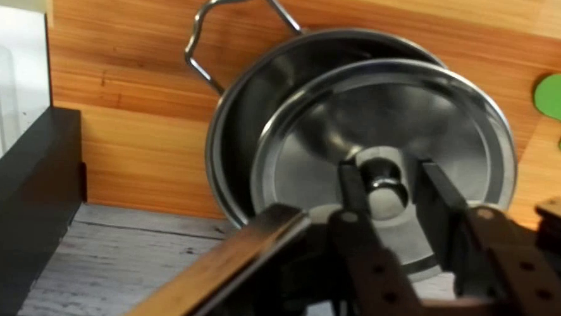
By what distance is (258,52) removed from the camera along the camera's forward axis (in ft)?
0.581

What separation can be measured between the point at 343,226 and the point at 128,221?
124mm

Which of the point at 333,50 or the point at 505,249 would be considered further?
the point at 333,50

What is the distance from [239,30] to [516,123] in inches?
4.75

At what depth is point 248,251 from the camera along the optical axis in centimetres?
10.8

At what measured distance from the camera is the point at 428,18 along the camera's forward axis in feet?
0.552

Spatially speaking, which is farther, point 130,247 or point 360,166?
point 130,247

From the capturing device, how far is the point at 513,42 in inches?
6.77

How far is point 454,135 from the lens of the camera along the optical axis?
0.542 ft

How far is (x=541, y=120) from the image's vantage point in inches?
7.42

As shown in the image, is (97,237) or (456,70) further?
(97,237)

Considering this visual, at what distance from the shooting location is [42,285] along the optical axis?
0.586ft

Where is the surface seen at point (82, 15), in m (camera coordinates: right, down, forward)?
(-0.071, -0.052, 0.173)

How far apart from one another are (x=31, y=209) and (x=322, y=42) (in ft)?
0.385

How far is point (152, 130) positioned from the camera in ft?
0.642

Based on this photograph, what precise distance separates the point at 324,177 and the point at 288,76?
0.040m

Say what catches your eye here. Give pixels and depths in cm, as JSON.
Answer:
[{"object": "lid", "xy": [384, 108], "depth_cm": 15.9}, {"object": "pot", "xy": [263, 97], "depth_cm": 17.2}]

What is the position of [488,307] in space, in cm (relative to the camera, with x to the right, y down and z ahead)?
(4.1, 2.9, 8.9)
